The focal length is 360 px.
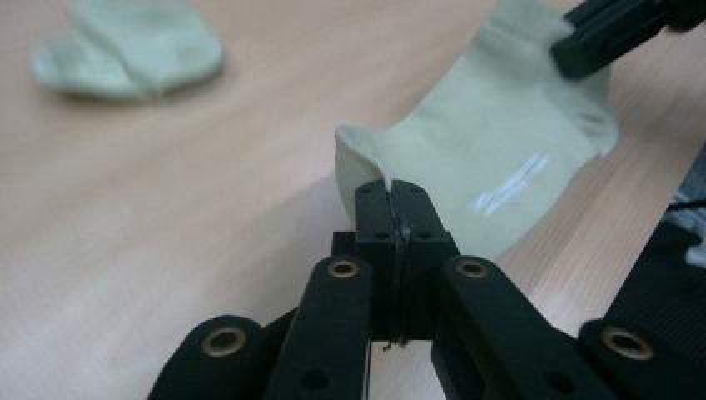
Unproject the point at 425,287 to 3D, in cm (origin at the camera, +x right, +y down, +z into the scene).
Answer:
(1.6, 1.9, 8.0)

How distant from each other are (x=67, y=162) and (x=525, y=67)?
227 millimetres

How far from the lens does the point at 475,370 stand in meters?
0.066

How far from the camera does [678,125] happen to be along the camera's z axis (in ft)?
0.811

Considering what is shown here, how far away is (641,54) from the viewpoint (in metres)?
0.296

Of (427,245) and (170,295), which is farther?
(170,295)

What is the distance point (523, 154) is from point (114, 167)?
0.195 metres

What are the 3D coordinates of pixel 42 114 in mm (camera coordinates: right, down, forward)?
(-165, -46, 190)

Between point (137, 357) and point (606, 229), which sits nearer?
point (137, 357)

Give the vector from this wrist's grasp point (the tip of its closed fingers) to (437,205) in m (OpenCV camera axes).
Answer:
(0.025, -0.005, 0.035)

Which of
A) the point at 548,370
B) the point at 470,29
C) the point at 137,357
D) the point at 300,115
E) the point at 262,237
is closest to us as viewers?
the point at 548,370

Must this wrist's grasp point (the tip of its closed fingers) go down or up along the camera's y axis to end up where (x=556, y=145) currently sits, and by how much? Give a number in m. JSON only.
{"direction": "up", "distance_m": 0.032}

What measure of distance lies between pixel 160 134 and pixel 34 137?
0.060 metres

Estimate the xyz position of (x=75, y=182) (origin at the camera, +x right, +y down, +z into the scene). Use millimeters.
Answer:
(-132, -9, 170)

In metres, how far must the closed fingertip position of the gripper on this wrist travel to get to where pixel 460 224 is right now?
0.042

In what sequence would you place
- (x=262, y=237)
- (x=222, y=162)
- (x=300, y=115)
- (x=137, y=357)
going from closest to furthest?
(x=137, y=357) < (x=262, y=237) < (x=222, y=162) < (x=300, y=115)

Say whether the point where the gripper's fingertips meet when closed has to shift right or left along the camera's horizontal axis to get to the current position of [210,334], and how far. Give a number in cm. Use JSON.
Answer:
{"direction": "left", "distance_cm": 3.3}

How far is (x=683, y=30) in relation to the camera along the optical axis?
0.514 ft

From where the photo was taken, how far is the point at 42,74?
17.7 centimetres

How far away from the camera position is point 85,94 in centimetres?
20.1

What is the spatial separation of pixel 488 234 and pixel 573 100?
0.296 feet

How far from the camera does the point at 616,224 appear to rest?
0.633 ft

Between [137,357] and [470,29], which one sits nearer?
[137,357]

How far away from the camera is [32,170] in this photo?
0.560 feet

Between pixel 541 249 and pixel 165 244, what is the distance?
17.7 cm

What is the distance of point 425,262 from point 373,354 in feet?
0.257

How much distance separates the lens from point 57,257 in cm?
15.0
